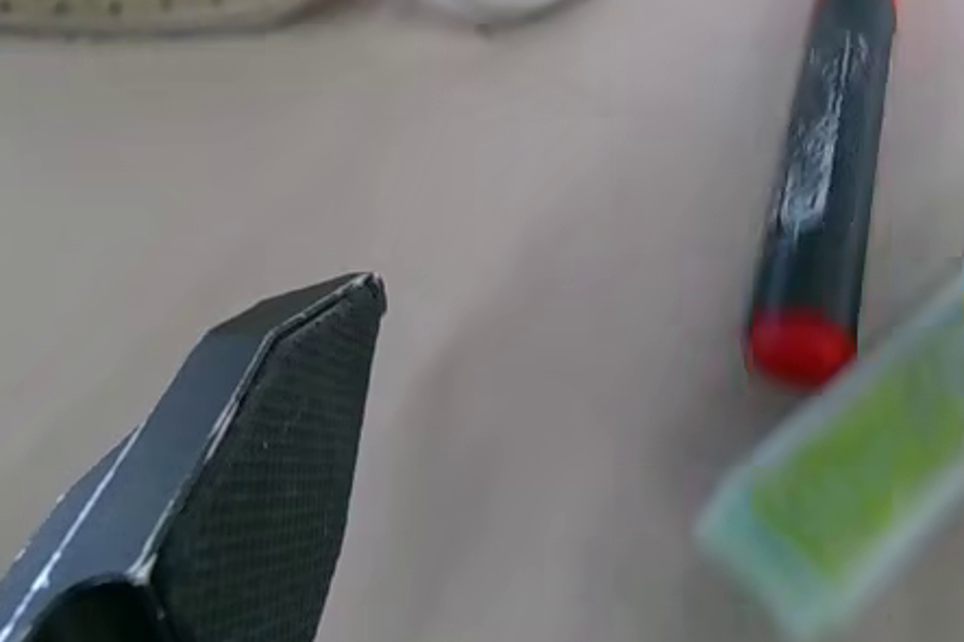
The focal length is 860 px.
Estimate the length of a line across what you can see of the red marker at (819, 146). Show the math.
Actual span ≈ 1.6 cm
Opposite edges: (787, 141), (875, 156)
Apparent span = sqrt((875 - 787)^2 + (156 - 141)^2) = 89 px
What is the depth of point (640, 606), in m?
0.120
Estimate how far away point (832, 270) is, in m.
0.142
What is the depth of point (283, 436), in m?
0.072
